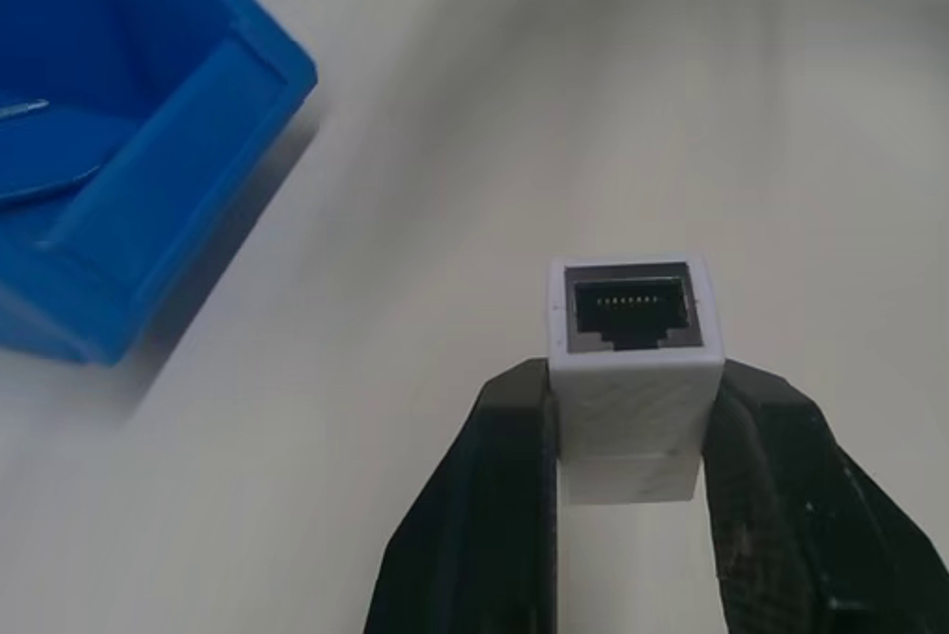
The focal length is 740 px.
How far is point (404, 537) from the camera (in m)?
0.067
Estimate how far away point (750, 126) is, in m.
0.281
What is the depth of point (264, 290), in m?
0.226
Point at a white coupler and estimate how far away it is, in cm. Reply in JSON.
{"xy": [628, 365], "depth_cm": 8.6}
